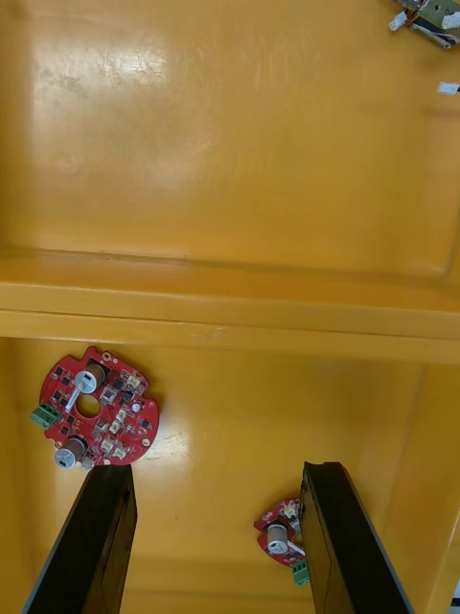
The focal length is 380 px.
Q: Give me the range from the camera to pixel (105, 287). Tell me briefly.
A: That's 0.192 metres.
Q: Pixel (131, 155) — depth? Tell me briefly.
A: It's 0.232 metres away.
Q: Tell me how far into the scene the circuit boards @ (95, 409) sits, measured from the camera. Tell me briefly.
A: Looks like 0.276 metres.
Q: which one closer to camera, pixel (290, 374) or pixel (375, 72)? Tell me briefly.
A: Pixel (375, 72) is nearer the lens.
